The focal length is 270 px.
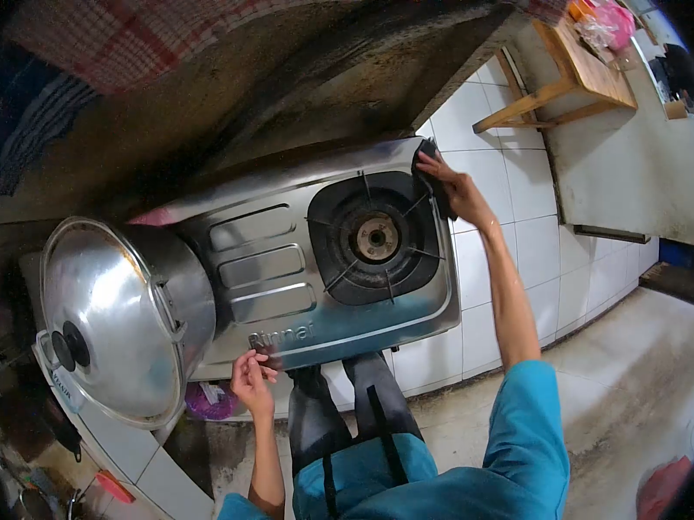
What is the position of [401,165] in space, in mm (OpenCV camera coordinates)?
(100, -173, 461)

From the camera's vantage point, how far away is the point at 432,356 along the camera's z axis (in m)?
1.244

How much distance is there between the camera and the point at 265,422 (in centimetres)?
38.5

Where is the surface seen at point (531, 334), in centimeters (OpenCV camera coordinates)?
(28.6, 11.3, 32.6)

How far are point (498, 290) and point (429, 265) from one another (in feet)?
0.448

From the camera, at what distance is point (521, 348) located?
1.068 ft

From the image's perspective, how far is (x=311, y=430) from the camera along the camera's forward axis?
0.618 m

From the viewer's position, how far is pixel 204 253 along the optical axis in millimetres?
430

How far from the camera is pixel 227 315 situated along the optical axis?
1.521 feet

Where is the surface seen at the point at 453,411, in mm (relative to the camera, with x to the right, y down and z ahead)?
(537, 751, 1098)

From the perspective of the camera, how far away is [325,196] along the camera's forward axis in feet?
1.431

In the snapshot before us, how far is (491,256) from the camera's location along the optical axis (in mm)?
384

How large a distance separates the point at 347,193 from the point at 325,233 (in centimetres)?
7.8

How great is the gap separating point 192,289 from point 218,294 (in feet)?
0.410

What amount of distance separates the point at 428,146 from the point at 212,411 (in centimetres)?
136.5

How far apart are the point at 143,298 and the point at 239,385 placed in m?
0.252

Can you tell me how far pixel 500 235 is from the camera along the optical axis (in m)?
0.388

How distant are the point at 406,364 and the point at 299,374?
57.5 centimetres
